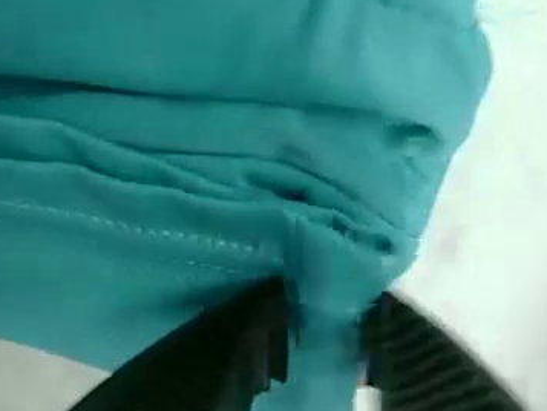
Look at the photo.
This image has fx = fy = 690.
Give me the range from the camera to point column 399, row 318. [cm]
12
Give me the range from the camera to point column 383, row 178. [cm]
12
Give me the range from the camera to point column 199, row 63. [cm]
12
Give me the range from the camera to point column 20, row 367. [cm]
14
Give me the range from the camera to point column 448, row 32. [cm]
11
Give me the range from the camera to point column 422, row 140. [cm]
12
